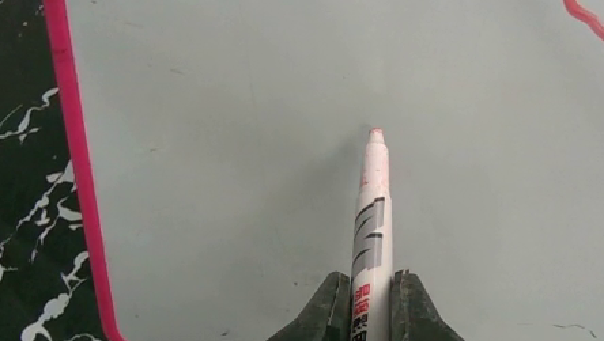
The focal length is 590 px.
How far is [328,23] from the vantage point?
0.577 ft

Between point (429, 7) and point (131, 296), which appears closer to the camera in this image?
point (429, 7)

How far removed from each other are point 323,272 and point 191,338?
0.238 ft

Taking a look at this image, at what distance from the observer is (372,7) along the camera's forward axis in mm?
173

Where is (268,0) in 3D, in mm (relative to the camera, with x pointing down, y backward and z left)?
(-48, -175, 8)

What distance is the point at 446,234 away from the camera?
0.23 meters

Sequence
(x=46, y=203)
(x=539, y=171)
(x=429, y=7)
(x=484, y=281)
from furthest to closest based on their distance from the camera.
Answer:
(x=46, y=203) > (x=484, y=281) > (x=539, y=171) > (x=429, y=7)

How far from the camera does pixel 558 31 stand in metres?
0.17

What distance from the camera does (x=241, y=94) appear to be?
19.3cm

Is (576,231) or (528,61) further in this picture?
(576,231)

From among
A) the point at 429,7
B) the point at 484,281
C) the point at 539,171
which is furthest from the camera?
the point at 484,281

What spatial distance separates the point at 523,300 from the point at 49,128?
0.833 feet

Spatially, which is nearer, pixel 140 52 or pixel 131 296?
pixel 140 52

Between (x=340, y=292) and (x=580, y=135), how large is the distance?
0.11 meters

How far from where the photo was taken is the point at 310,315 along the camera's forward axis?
11.3cm

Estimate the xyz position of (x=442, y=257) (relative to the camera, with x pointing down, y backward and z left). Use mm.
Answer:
(35, -234, -58)

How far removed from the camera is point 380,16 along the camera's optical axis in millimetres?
174

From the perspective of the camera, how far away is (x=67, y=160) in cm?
32.9

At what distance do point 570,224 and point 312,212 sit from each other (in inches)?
3.88

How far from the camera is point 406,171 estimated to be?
0.21 m

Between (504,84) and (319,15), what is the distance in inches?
2.43

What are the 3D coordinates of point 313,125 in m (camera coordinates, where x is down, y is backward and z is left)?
(-0.014, -0.197, -0.005)
